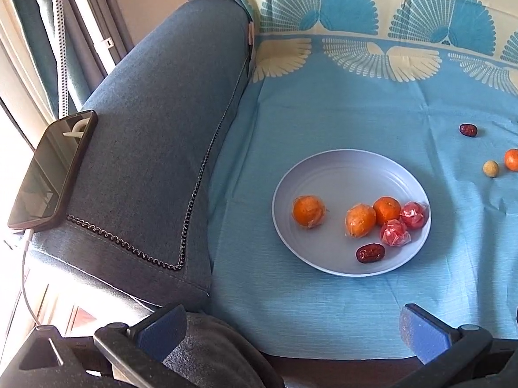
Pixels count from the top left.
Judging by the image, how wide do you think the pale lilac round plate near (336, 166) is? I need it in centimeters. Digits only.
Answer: 19.4
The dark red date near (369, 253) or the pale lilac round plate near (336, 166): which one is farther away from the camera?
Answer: pale lilac round plate
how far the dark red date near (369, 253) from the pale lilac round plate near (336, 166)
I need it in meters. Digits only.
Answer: 0.143
